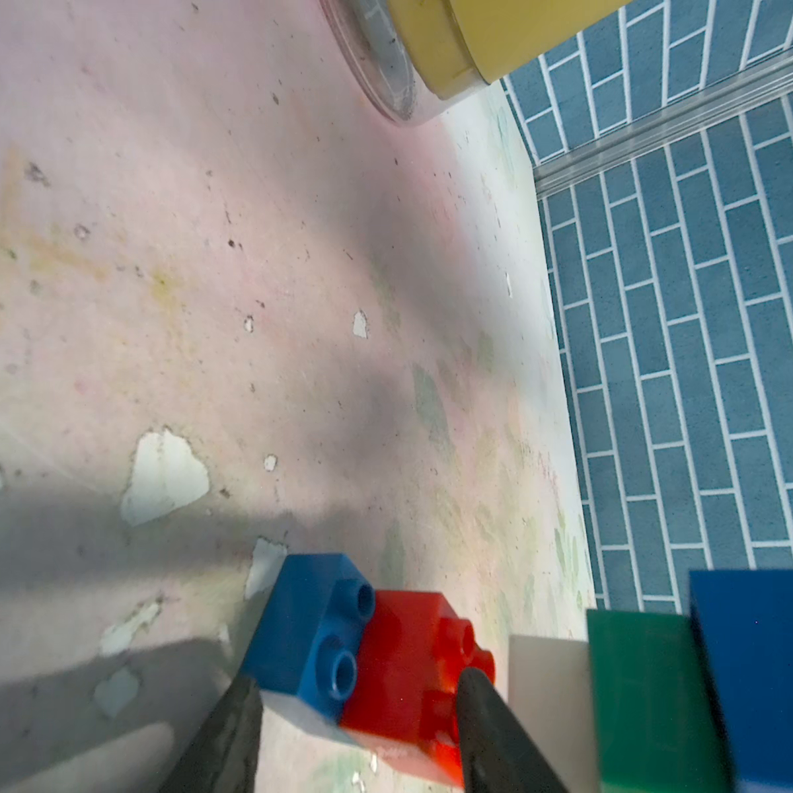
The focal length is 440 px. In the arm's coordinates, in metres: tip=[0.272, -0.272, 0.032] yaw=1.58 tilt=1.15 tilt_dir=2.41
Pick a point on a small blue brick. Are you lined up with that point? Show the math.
Small blue brick: pixel (302, 651)
Going straight down, the gripper lands at: (357, 677)
Error right in the picture ~ -0.009 m
Error up in the picture ~ 0.006 m
Picture right, in the arm's axes = (cos(yaw), sin(yaw)) = (cos(1.58), sin(1.58)) = (-0.009, 1.000)
Picture up, in the arm's axes = (-sin(yaw), cos(yaw)) = (-1.000, -0.009)
Move = error right * picture right + error up * picture up = -0.009 * (-0.009, 1.000) + 0.006 * (-1.000, -0.009) = (-0.006, -0.009) m
Goal = tip + move = (0.272, -0.272) + (-0.006, -0.009) = (0.266, -0.281) m
Length of the move = sqrt((-0.006)**2 + (-0.009)**2) = 0.011 m
Lined up (within 0.02 m)? 0.011 < 0.02, so yes
